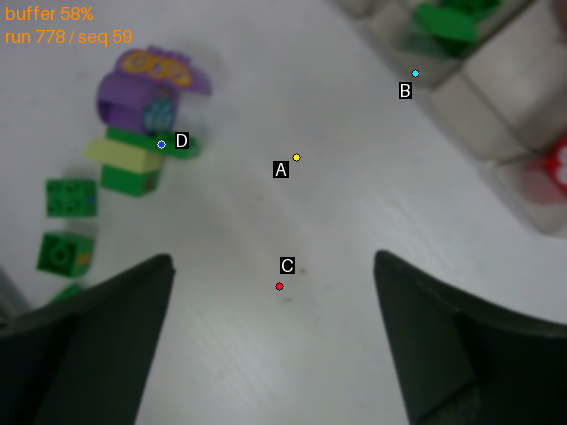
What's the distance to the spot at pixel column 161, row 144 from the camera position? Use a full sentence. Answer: The image puts the spot at pixel column 161, row 144 at a depth of 25.4 cm.
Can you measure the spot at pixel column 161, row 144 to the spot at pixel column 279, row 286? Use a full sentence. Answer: The vector from the spot at pixel column 161, row 144 to the spot at pixel column 279, row 286 has a length of 14.4 cm.
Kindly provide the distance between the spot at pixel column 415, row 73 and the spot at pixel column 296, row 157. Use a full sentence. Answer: Between the spot at pixel column 415, row 73 and the spot at pixel column 296, row 157, the distance is 11.8 cm.
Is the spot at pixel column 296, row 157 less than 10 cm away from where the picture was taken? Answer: no
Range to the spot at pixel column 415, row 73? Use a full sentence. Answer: The depth at the spot at pixel column 415, row 73 is 28.2 cm.
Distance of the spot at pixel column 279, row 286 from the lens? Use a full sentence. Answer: Measured from the camera, the spot at pixel column 279, row 286 is 29.2 cm away.
